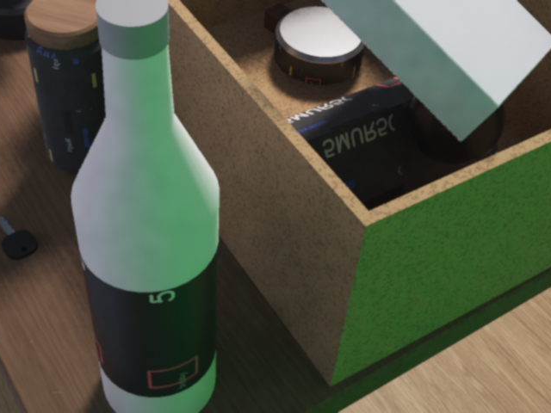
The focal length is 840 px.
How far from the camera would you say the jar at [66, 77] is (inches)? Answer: approximately 24.2 inches
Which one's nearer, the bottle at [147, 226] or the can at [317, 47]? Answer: the bottle
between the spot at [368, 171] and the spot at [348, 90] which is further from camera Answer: the spot at [348, 90]
